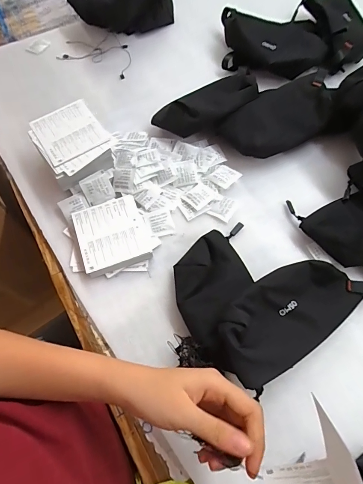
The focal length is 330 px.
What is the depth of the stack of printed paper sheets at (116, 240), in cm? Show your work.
Endpoints: (77, 250), (148, 227)
Physical size ≈ 10.6 cm
Size in the image = √((148 - 77)² + (250 - 227)²) = 75 px
Distance = focal length × physical size / size in the image = 330 × 10.6 / 75 = 46.6 cm
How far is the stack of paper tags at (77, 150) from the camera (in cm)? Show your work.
Endpoints: (57, 109), (89, 175)
Physical size ≈ 11.6 cm
Size in the image = √((89 - 57)² + (175 - 109)²) = 73 px
Distance = focal length × physical size / size in the image = 330 × 11.6 / 73 = 52.4 cm
